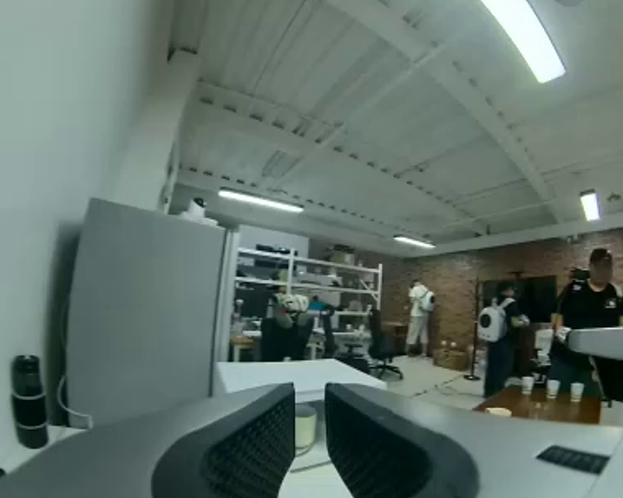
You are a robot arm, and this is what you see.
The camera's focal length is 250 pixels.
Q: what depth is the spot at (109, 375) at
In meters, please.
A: It's 0.59 metres away.
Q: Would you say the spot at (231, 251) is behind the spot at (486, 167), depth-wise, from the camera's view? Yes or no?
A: no
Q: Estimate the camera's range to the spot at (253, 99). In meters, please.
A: It's about 1.96 metres away.
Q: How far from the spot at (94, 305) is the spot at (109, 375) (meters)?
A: About 0.23 metres apart.
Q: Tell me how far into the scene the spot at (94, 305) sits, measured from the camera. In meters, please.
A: Depth: 0.60 metres.
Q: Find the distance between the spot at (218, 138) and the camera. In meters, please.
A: I'd estimate 2.62 metres.
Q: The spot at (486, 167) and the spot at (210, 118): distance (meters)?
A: It comes to 3.11 metres.
